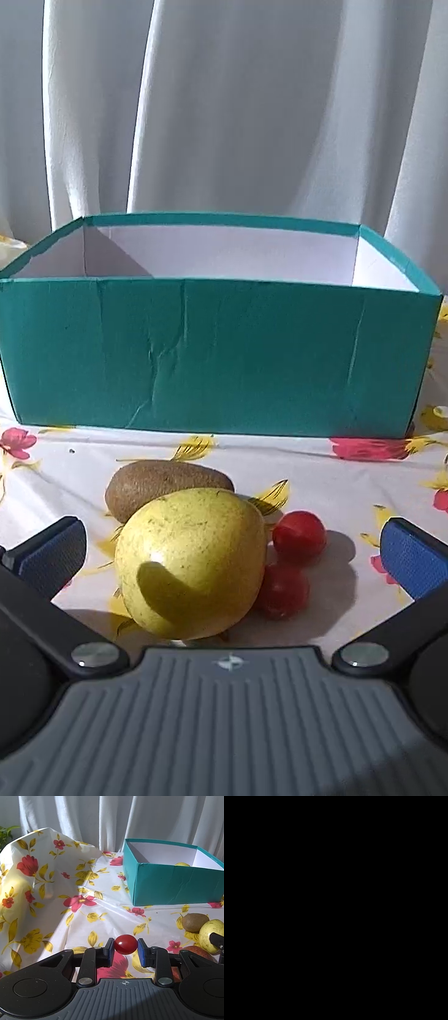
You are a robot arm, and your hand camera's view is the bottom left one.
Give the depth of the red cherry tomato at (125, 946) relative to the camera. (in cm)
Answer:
13.3 centimeters
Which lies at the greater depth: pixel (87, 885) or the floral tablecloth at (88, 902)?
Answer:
Pixel (87, 885)
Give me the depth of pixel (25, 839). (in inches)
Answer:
10.8 inches
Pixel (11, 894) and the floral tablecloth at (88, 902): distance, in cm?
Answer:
19.3 centimeters
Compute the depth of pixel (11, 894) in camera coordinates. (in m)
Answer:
0.244 meters
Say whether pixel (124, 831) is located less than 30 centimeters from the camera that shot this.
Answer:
No
